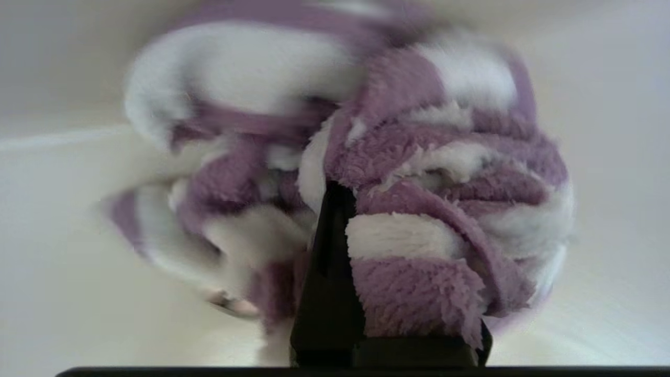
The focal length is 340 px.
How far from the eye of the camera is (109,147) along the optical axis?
6.62 inches

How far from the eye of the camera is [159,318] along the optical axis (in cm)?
18.4

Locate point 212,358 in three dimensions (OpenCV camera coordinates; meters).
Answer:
(-0.068, 0.092, 0.188)

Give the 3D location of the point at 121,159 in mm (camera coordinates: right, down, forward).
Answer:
(-107, -17, 169)

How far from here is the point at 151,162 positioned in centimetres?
16.8

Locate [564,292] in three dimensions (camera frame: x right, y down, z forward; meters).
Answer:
(0.125, 0.054, 0.184)

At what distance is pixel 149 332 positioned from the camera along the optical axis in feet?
0.605

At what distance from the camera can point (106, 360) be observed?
0.604 ft

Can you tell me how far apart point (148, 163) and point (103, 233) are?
0.151 ft

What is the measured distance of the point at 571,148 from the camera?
0.561ft

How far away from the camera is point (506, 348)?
18.8cm

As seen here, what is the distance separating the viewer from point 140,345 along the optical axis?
18.5 centimetres

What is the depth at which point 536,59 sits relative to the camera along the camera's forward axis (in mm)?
163
